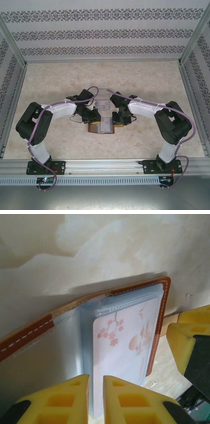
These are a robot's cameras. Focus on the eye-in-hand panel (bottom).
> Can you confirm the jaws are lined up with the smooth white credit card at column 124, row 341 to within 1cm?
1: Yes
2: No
2: No
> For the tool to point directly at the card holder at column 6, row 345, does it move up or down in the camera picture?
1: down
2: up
2: up
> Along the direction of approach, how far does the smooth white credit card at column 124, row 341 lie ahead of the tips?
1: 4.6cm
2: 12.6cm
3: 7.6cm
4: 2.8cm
4: 2.8cm
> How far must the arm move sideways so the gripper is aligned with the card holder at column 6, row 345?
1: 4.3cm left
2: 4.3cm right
1: 4.3cm left
